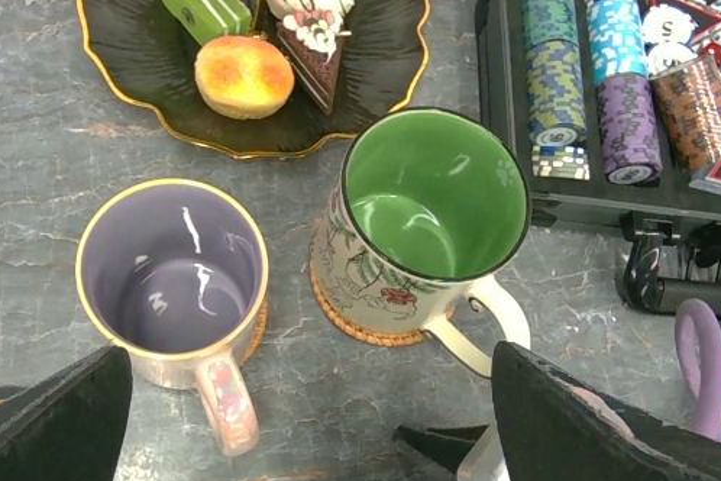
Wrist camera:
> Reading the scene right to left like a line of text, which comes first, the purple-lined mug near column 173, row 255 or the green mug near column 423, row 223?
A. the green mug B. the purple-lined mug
A
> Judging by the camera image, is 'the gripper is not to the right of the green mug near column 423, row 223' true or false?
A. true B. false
A
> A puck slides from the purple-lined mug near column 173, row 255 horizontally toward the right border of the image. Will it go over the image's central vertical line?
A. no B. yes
B
